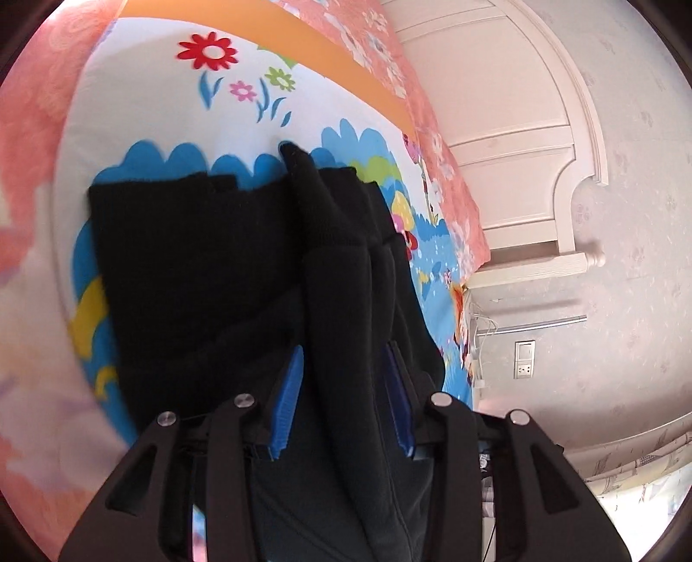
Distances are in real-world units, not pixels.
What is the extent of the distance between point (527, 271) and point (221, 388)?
0.948 metres

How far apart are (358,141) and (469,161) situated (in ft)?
2.443

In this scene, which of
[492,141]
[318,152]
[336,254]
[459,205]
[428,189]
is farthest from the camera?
[492,141]

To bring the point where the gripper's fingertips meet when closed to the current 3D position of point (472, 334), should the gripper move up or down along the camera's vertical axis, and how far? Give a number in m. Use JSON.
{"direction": "down", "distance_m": 0.133}

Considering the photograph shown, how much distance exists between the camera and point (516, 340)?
0.880m

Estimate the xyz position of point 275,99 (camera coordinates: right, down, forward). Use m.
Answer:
(-0.050, -0.135, 0.158)

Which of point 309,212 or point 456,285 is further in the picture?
point 456,285

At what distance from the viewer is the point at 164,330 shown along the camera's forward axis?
0.087 metres

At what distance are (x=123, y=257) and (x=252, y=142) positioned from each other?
10.4 centimetres

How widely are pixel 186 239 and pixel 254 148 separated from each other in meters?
0.080

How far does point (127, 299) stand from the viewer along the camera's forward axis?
7.7 cm

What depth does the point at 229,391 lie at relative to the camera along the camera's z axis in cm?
10.6

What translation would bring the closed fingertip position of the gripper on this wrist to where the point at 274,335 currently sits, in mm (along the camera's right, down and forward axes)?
(-34, -10, -3)

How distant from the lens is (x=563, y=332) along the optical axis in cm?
77.0

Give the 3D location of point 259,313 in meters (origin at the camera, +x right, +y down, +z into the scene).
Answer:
(-0.040, 0.014, 0.121)

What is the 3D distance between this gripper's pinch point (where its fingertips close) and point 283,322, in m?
0.034

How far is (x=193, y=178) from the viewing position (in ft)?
0.329

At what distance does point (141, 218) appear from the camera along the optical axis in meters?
0.084

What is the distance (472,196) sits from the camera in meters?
0.827

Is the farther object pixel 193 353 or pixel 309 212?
pixel 309 212

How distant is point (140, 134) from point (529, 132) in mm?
1038

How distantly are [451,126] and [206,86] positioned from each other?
3.135 feet

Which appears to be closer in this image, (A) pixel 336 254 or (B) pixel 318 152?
(A) pixel 336 254

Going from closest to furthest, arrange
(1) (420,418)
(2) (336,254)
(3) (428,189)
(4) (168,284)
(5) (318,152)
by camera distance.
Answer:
1. (1) (420,418)
2. (4) (168,284)
3. (2) (336,254)
4. (5) (318,152)
5. (3) (428,189)

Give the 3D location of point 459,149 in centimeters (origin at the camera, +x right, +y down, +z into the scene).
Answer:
(41.1, -47.9, 81.0)

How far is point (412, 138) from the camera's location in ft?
1.544

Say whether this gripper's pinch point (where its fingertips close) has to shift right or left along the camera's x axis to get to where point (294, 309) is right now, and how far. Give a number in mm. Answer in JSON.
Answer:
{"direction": "left", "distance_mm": 25}
